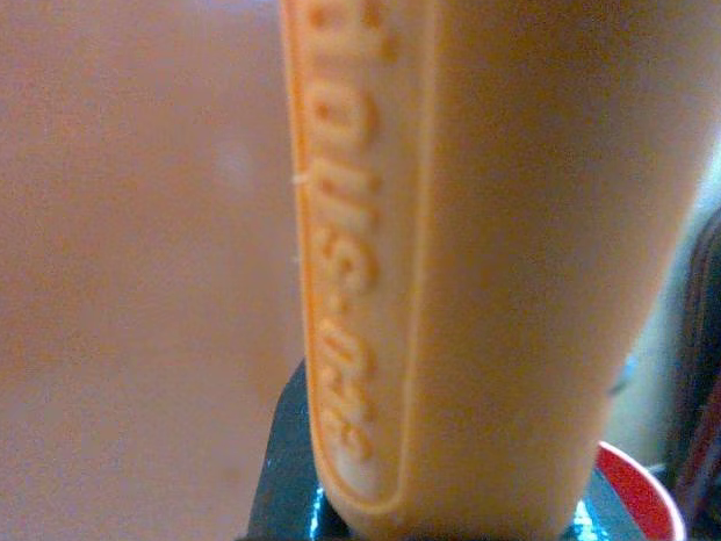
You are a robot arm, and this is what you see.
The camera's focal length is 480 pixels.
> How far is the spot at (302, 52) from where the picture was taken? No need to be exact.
~5 cm
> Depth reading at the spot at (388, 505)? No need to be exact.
~6 cm
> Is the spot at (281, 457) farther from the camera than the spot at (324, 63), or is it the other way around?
the spot at (281, 457)
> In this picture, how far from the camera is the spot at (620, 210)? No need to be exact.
~4 cm
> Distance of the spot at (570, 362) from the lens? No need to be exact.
~5 cm
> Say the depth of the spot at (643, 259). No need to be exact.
~5 cm
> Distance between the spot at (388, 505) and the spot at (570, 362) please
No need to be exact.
~3 cm
